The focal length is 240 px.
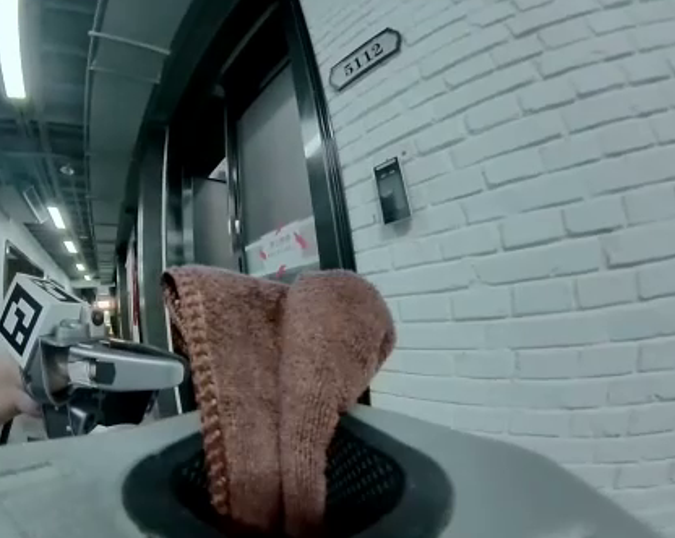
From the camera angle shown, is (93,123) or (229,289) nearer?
(229,289)

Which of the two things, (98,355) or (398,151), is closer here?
(98,355)

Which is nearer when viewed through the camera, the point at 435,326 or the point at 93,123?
the point at 435,326

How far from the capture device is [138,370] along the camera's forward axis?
0.148m

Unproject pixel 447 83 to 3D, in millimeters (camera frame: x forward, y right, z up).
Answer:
(505, 280, 442)

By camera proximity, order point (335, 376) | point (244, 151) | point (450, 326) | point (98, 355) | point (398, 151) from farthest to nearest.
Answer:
point (244, 151) > point (398, 151) > point (450, 326) > point (98, 355) > point (335, 376)

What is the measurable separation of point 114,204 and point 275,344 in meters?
4.917

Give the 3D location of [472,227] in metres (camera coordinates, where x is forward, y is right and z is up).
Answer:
(0.500, 0.287, 0.086)

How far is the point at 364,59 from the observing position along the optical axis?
0.632 metres

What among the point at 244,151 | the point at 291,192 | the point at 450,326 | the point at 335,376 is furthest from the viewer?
the point at 244,151

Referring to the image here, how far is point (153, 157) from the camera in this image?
83.56 inches

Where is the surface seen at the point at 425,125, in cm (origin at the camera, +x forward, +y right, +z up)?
(55.0, 22.4, 34.5)

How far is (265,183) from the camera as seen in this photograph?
4.221 ft

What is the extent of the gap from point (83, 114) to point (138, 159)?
2.927 ft

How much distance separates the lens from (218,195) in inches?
86.14

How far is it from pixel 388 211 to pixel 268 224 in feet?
2.773

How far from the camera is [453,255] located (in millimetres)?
526

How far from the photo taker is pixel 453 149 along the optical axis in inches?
20.30

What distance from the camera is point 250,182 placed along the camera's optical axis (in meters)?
1.390

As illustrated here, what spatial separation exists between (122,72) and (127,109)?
477mm

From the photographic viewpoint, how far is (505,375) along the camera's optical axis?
44.9cm

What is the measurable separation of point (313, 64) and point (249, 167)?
81.5cm

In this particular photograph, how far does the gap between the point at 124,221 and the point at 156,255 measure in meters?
2.443
